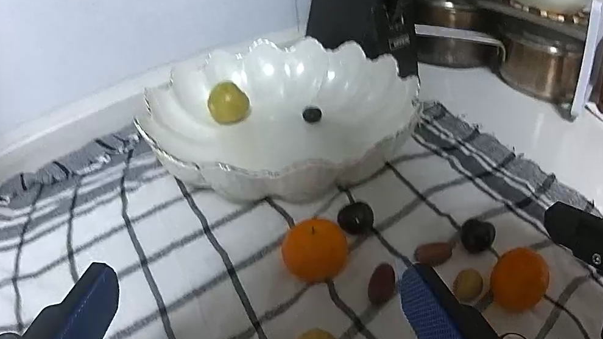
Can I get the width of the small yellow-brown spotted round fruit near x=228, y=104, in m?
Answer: 0.05 m
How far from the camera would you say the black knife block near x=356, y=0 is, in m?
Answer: 0.42 m
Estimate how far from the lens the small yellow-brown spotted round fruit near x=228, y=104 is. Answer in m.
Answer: 0.42 m
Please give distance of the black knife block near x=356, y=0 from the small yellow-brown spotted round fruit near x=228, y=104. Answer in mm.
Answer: 204 mm
